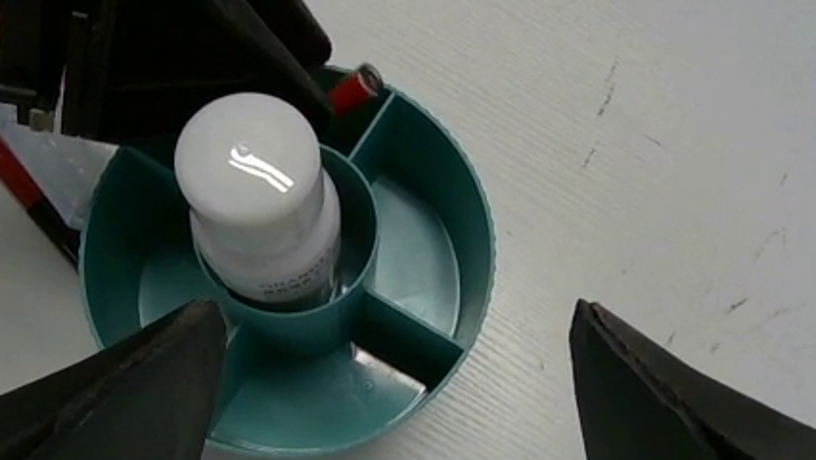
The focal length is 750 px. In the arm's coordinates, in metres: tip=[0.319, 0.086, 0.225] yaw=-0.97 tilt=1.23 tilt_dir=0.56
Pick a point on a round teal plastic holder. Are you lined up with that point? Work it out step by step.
Round teal plastic holder: pixel (318, 380)
Spot straight below the gripper: (366, 421)
Offset right in the picture ≈ -0.022 m
Offset up in the picture ≈ 0.017 m
Picture right, in the arm's axes = (cos(yaw), sin(yaw)) = (cos(-0.97), sin(-0.97)) = (0.565, -0.825)
Picture up, in the arm's axes = (-sin(yaw), cos(yaw)) = (0.825, 0.565)
Move = offset right × picture right + offset up × picture up = -0.022 × (0.565, -0.825) + 0.017 × (0.825, 0.565) = (0.002, 0.028) m
Target = tip + move = (0.319, 0.086) + (0.002, 0.028) = (0.321, 0.114) m
Length of the move = √(0.002² + 0.028²) = 0.028 m
Lined up (within 0.02 m)? 0.028 ≥ 0.02, so no
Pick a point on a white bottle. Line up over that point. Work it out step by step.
White bottle: pixel (259, 192)
Spot straight below the gripper: (366, 421)
Offset right in the picture ≈ -0.032 m
Offset up in the picture ≈ 0.038 m
Picture right, in the arm's axes = (cos(yaw), sin(yaw)) = (cos(-0.97), sin(-0.97)) = (0.565, -0.825)
Picture up, in the arm's axes = (-sin(yaw), cos(yaw)) = (0.825, 0.565)
Move = offset right × picture right + offset up × picture up = -0.032 × (0.565, -0.825) + 0.038 × (0.825, 0.565) = (0.013, 0.048) m
Target = tip + move = (0.319, 0.086) + (0.013, 0.048) = (0.332, 0.134) m
Length of the move = √(0.013² + 0.048²) = 0.050 m
Lined up before moving (within 0.02 m)? 0.050 ≥ 0.02, so no
